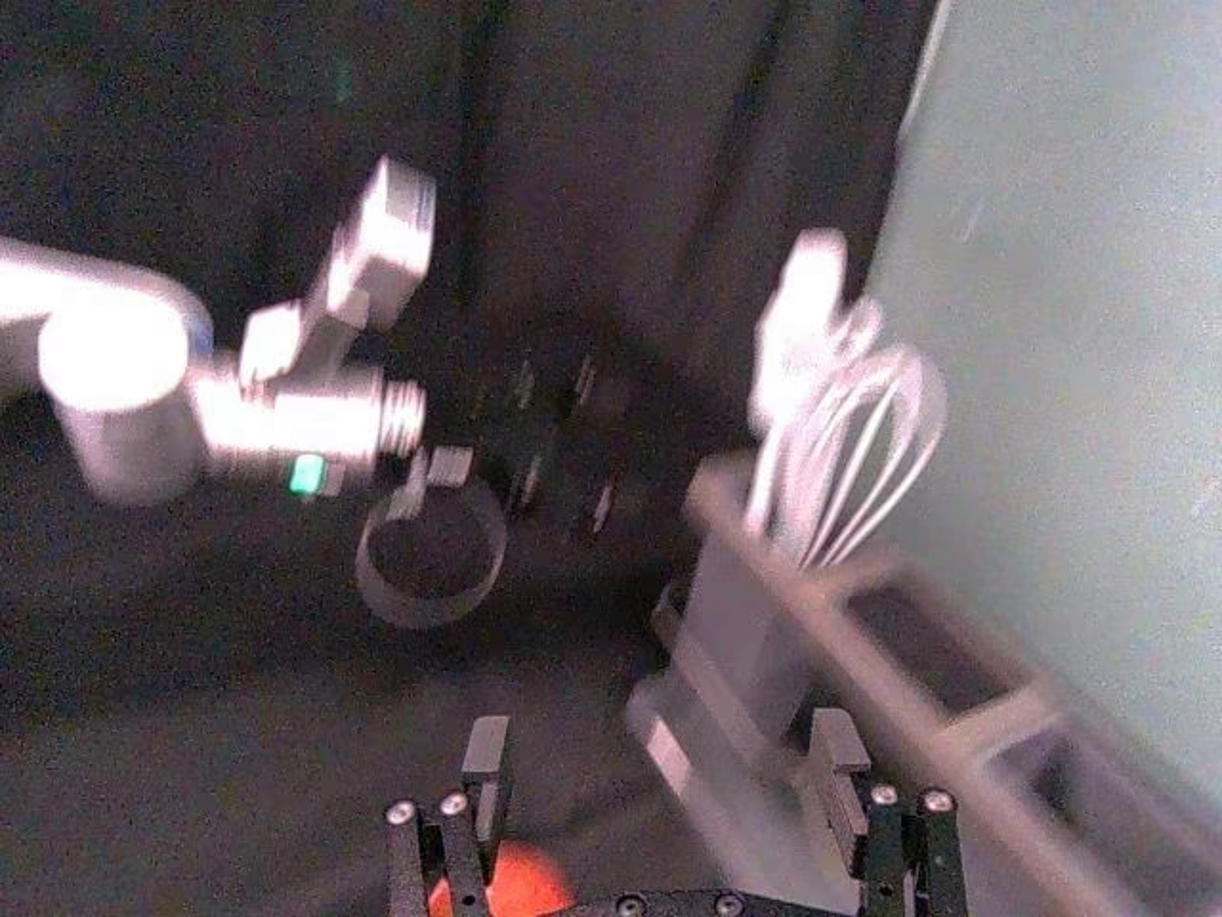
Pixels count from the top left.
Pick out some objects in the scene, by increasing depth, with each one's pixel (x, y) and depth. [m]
- gray compartment organizer: [1056, 816]; 0.257 m
- white cable bundle: [820, 396]; 0.294 m

